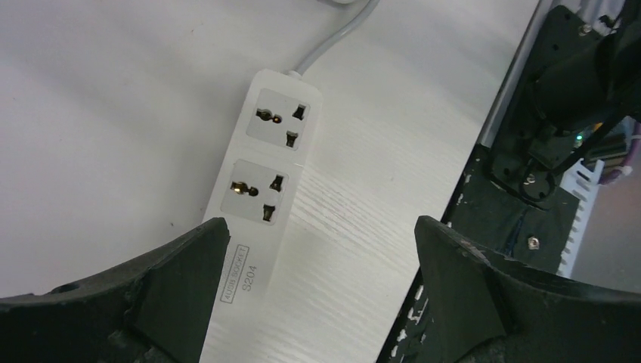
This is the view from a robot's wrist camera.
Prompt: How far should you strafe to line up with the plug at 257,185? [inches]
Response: left 1.6 inches

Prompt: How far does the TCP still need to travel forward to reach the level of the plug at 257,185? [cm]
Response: ~4.6 centimetres

